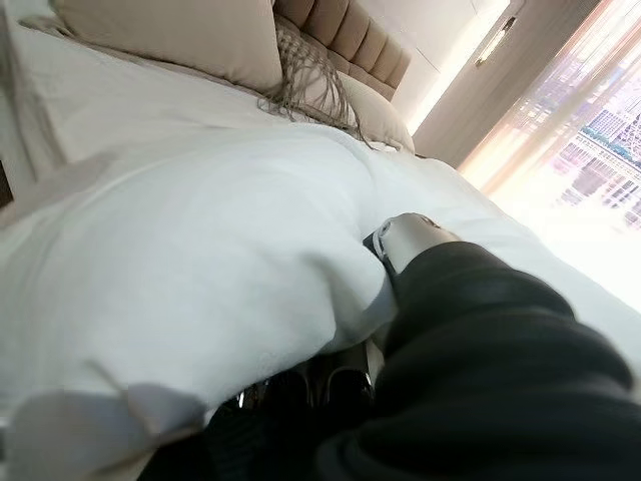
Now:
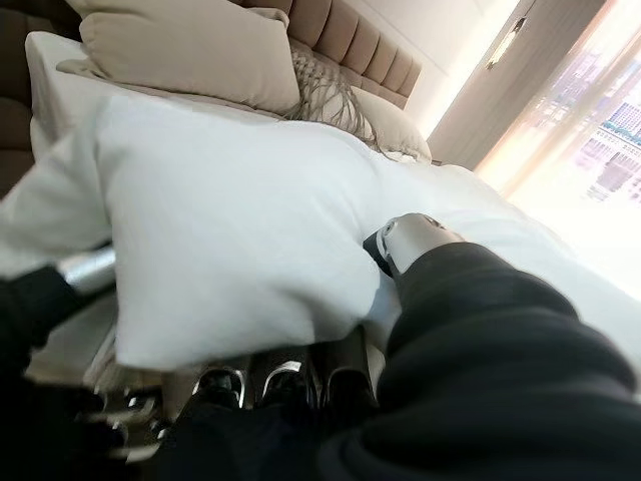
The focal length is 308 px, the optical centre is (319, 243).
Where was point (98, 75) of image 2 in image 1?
[64, 33]
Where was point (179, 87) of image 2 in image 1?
[152, 53]
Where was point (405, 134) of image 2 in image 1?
[389, 125]
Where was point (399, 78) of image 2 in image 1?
[387, 68]
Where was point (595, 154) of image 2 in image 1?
[573, 159]
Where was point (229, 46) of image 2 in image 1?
[209, 15]
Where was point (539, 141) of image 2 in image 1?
[521, 143]
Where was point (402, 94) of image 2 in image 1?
[390, 85]
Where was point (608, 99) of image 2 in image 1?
[589, 105]
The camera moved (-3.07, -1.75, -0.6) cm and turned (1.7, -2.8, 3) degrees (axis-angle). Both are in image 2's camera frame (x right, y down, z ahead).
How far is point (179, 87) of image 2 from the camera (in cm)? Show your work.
In image 1: (152, 53)
Lens distortion: small
Without the rotation = (152, 53) rotated by (-1.7, 2.8, -3) degrees = (165, 78)
Parallax in x = 165 - 179 = -14 px
Pixels from centre = 165 - 319 = -154 px
Depth = (focal length * move right - pixels from centre * move ahead) / parallax = (308 * (-3.07) - (-154) * (-0.6)) / (-14) = (-945.56 - 92.4) / (-14) = -1037.96 / (-14) = 74.1 cm
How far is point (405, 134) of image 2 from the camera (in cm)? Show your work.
In image 1: (389, 125)
Lens distortion: small
Without the rotation = (389, 125) rotated by (-1.7, 2.8, -3) degrees = (398, 130)
Parallax in x = 398 - 405 = -7 px, too small to triangulate
Depth by eye ≈ 150.8 cm
